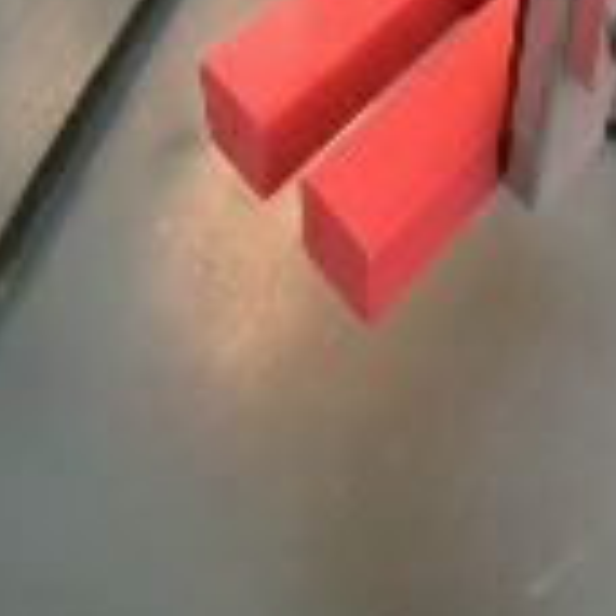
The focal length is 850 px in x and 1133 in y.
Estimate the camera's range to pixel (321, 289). 25.4 centimetres.
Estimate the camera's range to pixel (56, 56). 28.3 centimetres.
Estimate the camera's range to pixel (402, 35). 14.6 centimetres.
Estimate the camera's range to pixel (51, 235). 27.5 centimetres.
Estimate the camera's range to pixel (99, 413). 24.4 centimetres.
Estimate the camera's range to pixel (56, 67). 28.2 centimetres.
